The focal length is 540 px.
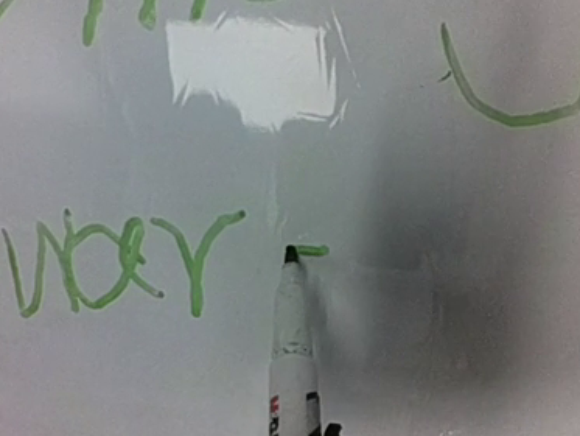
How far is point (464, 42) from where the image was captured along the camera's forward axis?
0.11m

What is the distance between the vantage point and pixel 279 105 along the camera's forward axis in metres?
0.12

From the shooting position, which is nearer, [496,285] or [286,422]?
[286,422]

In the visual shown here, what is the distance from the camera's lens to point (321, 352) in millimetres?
146

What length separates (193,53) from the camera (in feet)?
0.39

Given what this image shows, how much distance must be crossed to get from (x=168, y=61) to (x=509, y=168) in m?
0.09

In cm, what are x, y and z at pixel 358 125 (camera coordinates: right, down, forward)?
(1.6, -2.1, 12.1)

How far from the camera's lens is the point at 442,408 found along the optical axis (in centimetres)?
14.8

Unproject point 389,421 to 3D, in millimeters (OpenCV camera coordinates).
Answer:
(30, 62, 153)

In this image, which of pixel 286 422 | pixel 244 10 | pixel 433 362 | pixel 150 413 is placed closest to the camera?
pixel 286 422

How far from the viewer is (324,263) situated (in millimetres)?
136

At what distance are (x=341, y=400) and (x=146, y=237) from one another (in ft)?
0.24

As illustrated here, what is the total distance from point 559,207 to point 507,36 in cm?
4.4

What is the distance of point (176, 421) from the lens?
0.17 meters

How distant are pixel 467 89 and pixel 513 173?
23 mm

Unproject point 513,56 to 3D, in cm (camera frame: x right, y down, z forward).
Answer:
(5.0, -3.6, 10.9)

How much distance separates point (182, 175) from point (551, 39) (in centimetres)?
9.4

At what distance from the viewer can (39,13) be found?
4.77 inches

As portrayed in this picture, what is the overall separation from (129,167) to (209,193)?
2.2cm

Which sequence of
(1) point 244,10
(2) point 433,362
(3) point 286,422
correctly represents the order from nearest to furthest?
(3) point 286,422, (1) point 244,10, (2) point 433,362

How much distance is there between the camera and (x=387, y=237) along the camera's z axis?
0.427 ft

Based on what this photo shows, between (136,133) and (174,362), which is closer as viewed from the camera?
(136,133)

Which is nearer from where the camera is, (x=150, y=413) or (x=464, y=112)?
(x=464, y=112)
